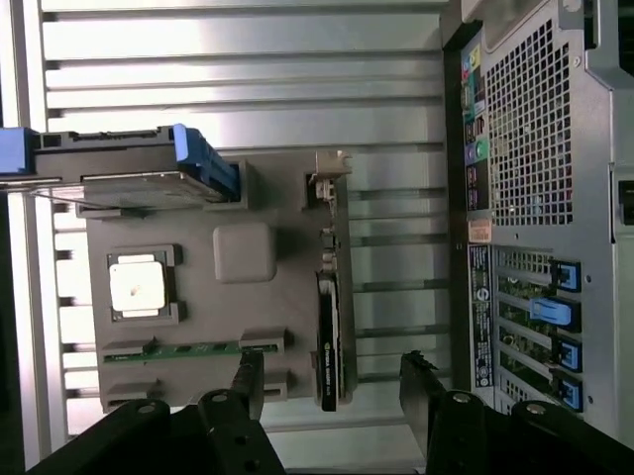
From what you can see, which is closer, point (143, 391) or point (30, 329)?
point (143, 391)

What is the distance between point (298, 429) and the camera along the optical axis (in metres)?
0.344

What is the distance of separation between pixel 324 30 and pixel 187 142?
226 mm

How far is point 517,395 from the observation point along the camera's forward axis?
0.965 ft

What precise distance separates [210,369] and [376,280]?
16.1 cm

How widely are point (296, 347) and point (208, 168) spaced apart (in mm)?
185

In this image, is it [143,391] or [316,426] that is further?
[316,426]

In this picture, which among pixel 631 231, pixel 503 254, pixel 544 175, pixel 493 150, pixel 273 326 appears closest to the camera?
pixel 631 231

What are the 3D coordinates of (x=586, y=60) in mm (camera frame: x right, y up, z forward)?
(131, 88, 186)

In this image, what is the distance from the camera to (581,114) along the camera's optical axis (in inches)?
7.43

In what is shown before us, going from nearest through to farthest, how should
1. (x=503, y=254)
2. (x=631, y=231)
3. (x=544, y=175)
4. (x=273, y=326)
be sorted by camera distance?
1. (x=631, y=231)
2. (x=544, y=175)
3. (x=503, y=254)
4. (x=273, y=326)

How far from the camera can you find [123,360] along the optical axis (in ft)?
0.991

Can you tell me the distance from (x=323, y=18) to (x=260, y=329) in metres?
0.274

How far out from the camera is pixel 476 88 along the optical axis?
295 mm

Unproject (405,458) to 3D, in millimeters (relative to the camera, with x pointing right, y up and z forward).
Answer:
(80, -195, 347)

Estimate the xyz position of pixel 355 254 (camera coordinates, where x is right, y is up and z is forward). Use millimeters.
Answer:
(34, -11, 342)

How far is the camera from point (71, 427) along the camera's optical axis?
0.338m

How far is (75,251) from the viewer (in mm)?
335

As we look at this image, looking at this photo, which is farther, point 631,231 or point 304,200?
point 304,200

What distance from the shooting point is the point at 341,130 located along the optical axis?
0.338 metres

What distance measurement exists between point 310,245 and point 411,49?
192mm

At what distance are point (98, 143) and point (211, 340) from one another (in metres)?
0.200

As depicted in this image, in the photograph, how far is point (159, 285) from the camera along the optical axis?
31.3 centimetres
